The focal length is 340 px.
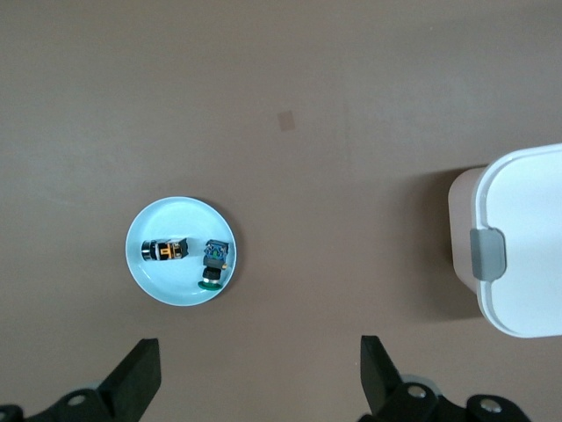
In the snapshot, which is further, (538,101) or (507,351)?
(507,351)

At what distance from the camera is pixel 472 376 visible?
0.595 m

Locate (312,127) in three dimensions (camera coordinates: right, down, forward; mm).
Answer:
(46, -141, 547)

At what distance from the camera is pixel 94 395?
4.18 inches

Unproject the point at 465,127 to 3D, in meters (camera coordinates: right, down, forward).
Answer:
(0.291, -0.140, 0.539)

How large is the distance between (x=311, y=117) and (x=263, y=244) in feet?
0.730

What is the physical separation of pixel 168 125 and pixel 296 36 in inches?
9.77

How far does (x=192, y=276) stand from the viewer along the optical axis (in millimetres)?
584

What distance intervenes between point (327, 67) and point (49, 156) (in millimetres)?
481

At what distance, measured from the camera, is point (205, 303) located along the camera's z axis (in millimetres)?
593

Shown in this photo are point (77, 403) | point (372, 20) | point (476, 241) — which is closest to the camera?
point (77, 403)

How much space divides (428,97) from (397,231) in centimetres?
22.0

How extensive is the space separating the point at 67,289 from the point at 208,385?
0.997ft

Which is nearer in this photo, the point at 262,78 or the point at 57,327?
the point at 262,78

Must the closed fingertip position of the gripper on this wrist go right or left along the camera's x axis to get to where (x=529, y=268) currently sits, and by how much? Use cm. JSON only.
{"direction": "right", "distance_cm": 31.1}

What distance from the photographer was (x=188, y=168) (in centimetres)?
56.2

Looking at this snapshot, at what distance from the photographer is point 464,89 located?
53.2 centimetres

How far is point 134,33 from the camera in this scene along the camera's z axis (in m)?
0.536

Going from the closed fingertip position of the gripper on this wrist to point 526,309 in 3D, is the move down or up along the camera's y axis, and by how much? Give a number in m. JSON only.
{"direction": "down", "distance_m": 0.056}

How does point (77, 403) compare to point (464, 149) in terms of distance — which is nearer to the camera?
point (77, 403)

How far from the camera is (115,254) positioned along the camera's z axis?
0.586 metres

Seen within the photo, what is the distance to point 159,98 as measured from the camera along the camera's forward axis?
21.57 inches

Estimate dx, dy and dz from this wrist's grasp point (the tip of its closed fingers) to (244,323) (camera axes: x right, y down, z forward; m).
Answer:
(-0.058, 0.127, 0.431)

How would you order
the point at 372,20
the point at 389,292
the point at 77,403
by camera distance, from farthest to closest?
the point at 389,292 → the point at 372,20 → the point at 77,403

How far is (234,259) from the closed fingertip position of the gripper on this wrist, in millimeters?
404

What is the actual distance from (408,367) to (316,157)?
0.400 metres

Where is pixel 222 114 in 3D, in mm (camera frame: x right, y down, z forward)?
(-99, -161, 548)
